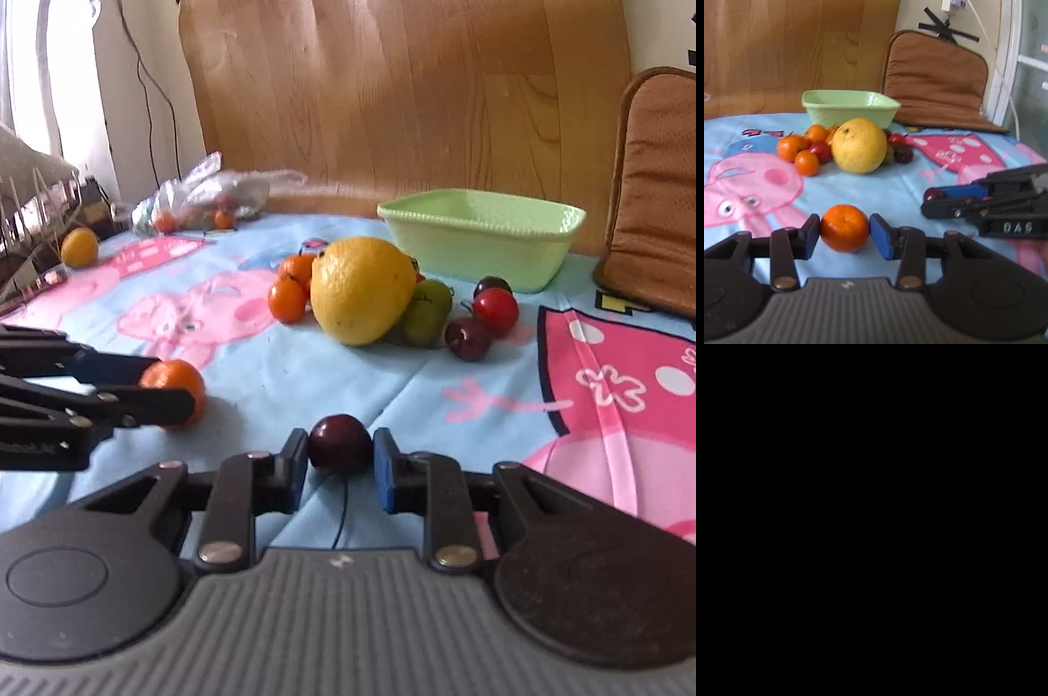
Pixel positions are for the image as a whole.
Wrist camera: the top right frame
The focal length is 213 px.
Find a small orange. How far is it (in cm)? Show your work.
Location: (844, 227)
Endpoints: (844, 204), (844, 252)
Apparent span = 252 - 204 = 48 px
Actual span ~ 3.4 cm
Distance = focal length * actual span / apparent span = 213 * 3.4 / 48 = 15.1 cm
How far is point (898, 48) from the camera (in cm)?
45.9
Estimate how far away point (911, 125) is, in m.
0.42
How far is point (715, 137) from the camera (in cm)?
32.1
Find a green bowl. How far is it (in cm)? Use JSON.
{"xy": [851, 108], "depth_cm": 32.2}
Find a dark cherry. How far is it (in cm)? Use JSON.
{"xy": [931, 194], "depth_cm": 18.7}
